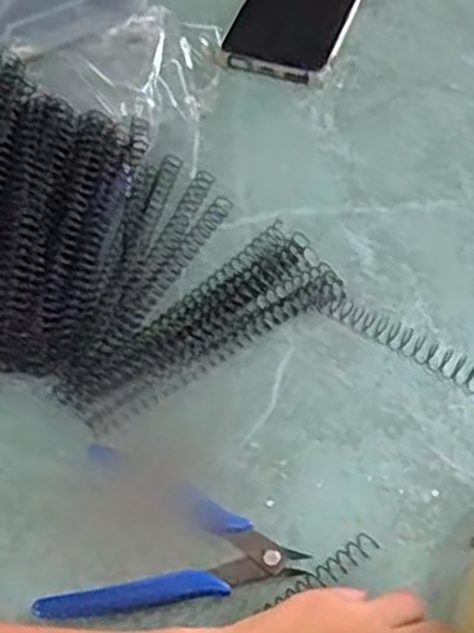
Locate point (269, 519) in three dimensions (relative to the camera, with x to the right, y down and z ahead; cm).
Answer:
(1.6, 10.2, 41.1)

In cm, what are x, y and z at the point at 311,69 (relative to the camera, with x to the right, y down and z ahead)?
(5.2, -17.0, 58.9)

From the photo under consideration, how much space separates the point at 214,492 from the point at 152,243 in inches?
6.32

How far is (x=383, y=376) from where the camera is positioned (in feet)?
1.489

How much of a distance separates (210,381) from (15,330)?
10.5 cm

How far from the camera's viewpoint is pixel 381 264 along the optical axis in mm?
497

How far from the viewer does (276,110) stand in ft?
1.885

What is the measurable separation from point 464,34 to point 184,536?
0.417 m

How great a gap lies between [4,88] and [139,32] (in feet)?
0.434

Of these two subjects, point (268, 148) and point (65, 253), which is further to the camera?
point (268, 148)

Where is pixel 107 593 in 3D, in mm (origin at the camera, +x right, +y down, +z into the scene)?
(-61, 131, 389)

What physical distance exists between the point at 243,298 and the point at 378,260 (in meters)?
0.086

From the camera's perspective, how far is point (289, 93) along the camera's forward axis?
581mm

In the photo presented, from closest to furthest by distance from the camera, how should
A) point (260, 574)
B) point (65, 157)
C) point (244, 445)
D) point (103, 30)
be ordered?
point (260, 574)
point (244, 445)
point (65, 157)
point (103, 30)

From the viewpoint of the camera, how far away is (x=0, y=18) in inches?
22.95

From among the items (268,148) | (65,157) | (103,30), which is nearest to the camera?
(65,157)

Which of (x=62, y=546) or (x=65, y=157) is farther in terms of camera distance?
(x=65, y=157)

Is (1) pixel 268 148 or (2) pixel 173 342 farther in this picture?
(1) pixel 268 148

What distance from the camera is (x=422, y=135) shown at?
55.6 cm

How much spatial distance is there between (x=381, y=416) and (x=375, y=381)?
2.2 centimetres

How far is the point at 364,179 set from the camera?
537mm

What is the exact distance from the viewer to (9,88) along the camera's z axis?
502mm

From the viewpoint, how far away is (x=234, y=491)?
422mm
